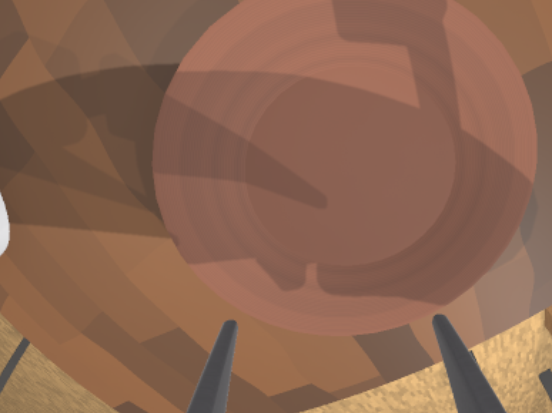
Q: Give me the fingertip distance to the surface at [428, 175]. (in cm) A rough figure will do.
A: 9
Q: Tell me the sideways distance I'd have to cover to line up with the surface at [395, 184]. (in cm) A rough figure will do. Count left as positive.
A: -3
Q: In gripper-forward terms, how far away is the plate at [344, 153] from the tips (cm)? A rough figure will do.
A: 6
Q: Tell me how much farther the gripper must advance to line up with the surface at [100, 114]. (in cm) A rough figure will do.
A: 6
